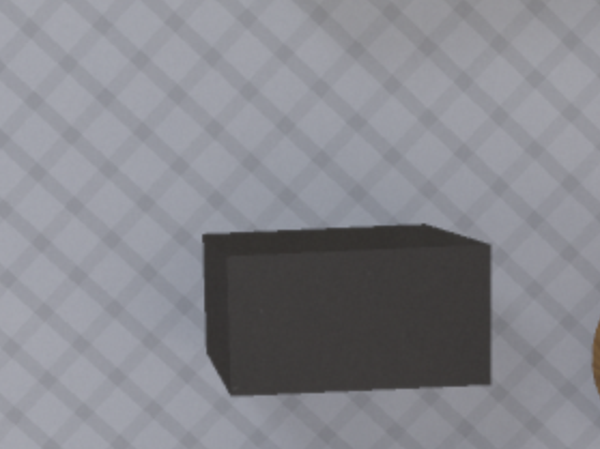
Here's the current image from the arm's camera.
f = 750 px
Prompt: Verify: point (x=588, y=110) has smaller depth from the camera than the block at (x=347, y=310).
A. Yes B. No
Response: B. No

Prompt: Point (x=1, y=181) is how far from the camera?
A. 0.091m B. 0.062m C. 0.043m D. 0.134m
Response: D. 0.134m

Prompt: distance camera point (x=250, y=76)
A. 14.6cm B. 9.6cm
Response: A. 14.6cm

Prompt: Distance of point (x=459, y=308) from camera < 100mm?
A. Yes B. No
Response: B. No

